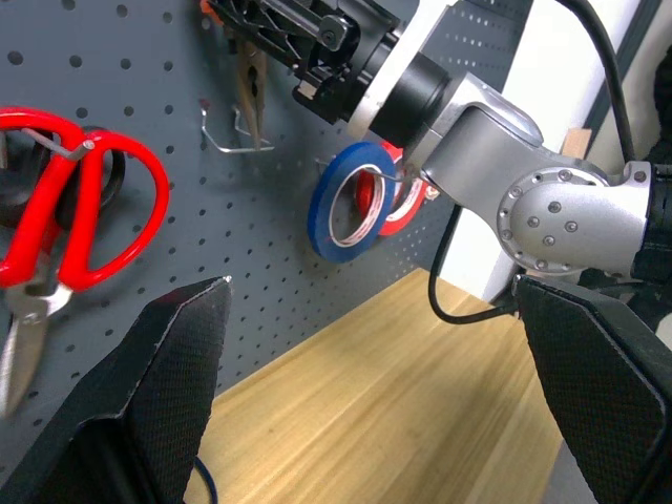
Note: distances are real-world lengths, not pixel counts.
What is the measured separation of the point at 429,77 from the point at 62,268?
19.3 centimetres

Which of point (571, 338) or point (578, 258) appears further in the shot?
point (578, 258)

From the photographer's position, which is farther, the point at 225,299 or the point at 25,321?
the point at 25,321

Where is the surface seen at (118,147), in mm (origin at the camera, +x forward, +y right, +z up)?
(188, -101, 49)

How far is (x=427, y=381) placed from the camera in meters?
0.447

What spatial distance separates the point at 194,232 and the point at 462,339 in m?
0.370

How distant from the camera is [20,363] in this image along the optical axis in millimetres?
223

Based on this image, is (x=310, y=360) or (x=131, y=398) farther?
(x=310, y=360)

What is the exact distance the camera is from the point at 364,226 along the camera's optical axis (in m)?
0.433

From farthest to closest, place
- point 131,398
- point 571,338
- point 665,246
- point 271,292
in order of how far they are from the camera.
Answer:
point 271,292 > point 665,246 > point 571,338 > point 131,398

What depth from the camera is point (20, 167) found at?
0.587ft

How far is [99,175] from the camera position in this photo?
0.183 meters

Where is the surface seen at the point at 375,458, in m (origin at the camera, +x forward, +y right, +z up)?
(0.359, 0.035, -0.180)

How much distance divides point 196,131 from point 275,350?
0.256 m

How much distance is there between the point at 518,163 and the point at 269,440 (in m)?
0.299

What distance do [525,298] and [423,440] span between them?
330 mm

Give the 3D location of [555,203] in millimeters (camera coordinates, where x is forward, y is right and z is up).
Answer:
(193, 104, 24)

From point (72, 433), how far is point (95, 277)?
163 millimetres

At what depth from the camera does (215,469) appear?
1.066 feet

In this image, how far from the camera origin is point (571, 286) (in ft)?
0.299

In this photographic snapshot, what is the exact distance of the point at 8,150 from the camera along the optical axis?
177mm

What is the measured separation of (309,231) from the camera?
0.380 metres

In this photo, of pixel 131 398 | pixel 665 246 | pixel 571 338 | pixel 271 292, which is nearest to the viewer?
pixel 131 398
